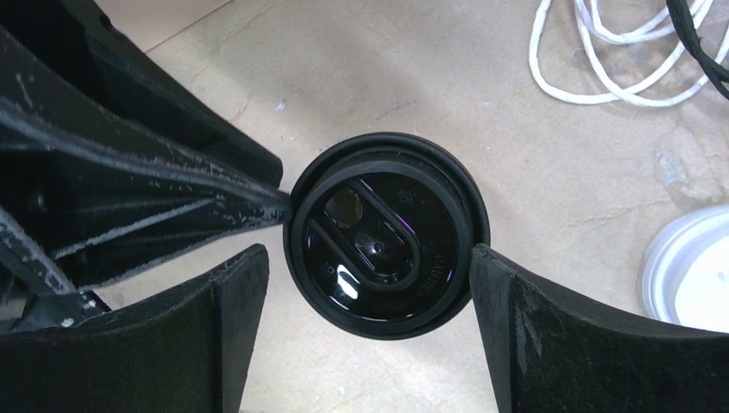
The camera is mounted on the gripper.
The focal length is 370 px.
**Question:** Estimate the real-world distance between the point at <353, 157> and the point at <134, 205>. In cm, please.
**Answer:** ~7.7 centimetres

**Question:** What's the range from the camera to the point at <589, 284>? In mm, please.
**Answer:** ~236 millimetres

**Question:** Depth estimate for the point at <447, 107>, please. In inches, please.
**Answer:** ~9.2 inches

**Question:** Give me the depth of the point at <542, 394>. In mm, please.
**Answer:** ~86 millimetres

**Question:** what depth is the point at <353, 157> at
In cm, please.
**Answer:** ~14.7 centimetres

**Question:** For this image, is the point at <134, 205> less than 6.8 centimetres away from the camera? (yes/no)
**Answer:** no

